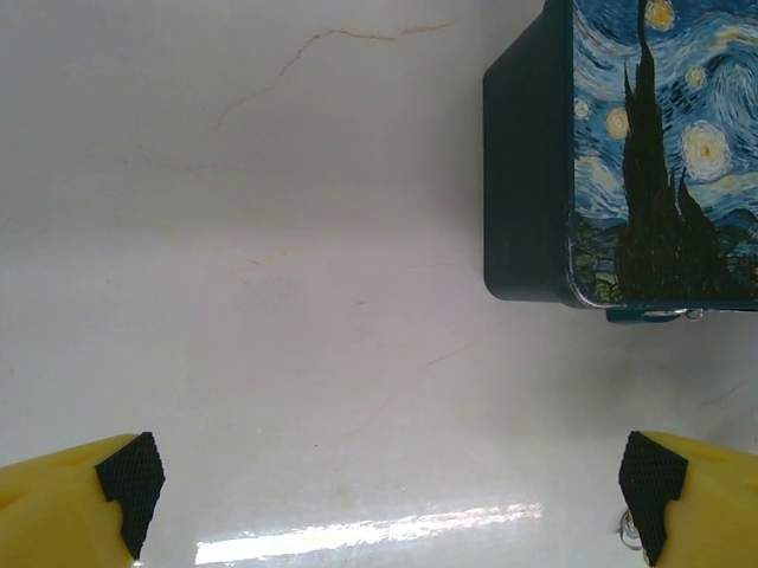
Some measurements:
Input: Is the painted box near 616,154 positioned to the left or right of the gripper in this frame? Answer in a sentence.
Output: With respect to the fingers, the painted box near 616,154 is located on the right.
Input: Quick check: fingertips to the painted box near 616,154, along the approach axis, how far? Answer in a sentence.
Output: The forward distance from the fingertips along the gripper's axis to the painted box near 616,154 is 10.5 centimeters.
